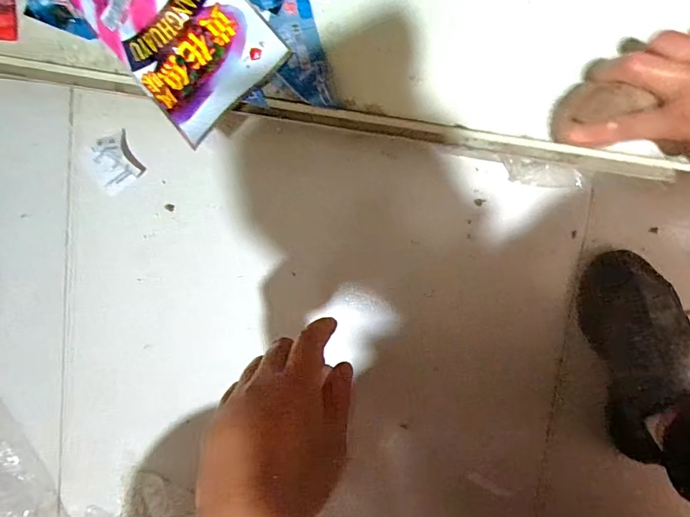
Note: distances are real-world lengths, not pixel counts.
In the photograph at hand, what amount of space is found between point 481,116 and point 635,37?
134 mm

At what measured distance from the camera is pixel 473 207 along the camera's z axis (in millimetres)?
501

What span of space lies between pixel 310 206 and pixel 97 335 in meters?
0.316

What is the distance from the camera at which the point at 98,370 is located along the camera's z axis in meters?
0.549

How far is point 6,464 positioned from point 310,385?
488mm

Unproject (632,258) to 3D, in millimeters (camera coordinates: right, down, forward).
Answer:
(308, 0, 468)

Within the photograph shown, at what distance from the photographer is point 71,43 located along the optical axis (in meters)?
0.371

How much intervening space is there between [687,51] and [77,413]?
723 millimetres

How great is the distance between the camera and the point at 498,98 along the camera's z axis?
0.371m

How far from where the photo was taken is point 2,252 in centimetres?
59.2

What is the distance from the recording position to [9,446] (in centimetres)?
54.5

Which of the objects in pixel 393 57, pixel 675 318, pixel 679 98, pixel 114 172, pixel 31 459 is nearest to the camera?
pixel 679 98

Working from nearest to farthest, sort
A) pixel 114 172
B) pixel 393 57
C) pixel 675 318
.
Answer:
pixel 393 57 < pixel 675 318 < pixel 114 172

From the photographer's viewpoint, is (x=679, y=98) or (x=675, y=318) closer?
(x=679, y=98)

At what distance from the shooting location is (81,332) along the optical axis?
0.538m

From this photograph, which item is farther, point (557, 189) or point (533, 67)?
point (557, 189)

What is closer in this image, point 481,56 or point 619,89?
point 619,89

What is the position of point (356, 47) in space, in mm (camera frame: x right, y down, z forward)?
(10, -178, 366)

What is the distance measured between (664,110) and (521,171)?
178mm

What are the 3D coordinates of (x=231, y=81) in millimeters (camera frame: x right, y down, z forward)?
(-92, -143, 351)

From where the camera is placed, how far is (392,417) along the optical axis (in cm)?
62.7

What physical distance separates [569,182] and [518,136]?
159 mm

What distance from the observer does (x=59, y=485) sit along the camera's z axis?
0.578 m
